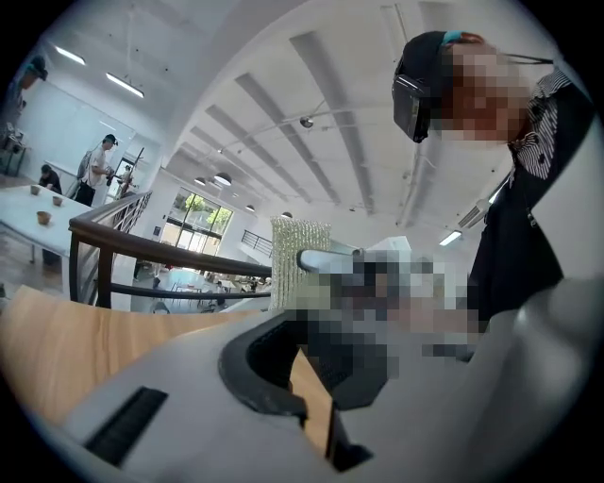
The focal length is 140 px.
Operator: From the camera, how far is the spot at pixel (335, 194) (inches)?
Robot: It's 217 in away.
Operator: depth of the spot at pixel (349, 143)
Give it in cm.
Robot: It's roughly 253 cm from the lens.
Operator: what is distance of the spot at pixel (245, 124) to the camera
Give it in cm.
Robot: That's 308 cm.
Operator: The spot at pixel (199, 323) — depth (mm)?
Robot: The spot at pixel (199, 323) sits about 521 mm away.
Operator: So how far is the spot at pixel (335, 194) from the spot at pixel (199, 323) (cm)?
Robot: ~574 cm
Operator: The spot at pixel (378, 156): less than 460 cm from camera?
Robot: Yes
